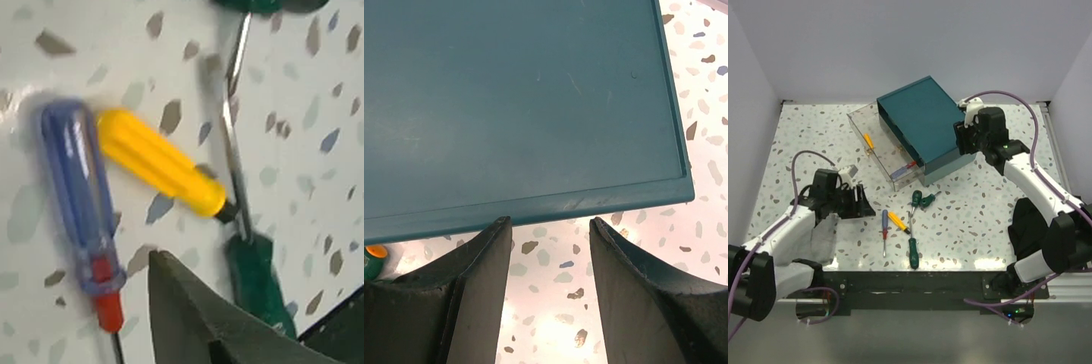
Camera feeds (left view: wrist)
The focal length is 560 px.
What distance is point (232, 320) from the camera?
3.87 inches

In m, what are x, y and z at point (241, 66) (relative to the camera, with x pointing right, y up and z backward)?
(0.028, 0.057, -0.281)

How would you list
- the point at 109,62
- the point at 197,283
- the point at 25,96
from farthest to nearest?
1. the point at 109,62
2. the point at 25,96
3. the point at 197,283

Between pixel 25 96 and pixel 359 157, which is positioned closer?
pixel 25 96

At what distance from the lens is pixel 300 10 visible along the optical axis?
0.27 metres

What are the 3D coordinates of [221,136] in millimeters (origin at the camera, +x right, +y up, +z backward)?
(18, 22, -284)

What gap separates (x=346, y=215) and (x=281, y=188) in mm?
79

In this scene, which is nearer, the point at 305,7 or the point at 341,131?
the point at 305,7

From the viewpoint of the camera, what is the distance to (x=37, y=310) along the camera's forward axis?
22.9cm

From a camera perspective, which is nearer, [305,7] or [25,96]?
[25,96]

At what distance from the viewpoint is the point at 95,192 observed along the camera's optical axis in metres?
0.21

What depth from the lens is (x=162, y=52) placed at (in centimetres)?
24.3

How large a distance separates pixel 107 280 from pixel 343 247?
213 mm

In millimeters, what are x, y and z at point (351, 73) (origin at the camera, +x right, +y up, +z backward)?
(99, 64, -350)

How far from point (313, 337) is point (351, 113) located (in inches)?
5.85

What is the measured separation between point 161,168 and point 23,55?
73mm

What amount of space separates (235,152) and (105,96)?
0.08 m

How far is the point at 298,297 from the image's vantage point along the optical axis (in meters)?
0.37

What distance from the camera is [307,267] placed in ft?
1.21

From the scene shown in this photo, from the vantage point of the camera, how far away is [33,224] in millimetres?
217

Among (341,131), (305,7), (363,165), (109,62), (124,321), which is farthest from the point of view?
(363,165)

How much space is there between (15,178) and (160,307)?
10.3 centimetres

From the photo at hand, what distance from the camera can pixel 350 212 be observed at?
38.9 centimetres
